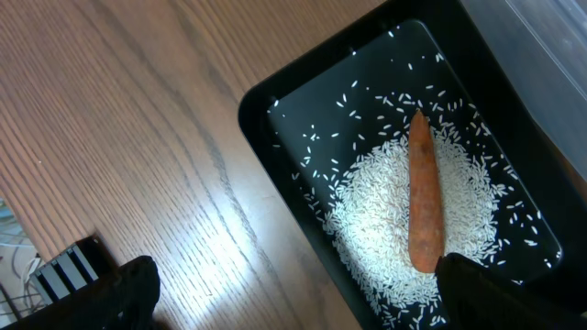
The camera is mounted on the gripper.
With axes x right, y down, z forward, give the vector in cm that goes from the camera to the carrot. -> (10.3, 4.2, 23.3)
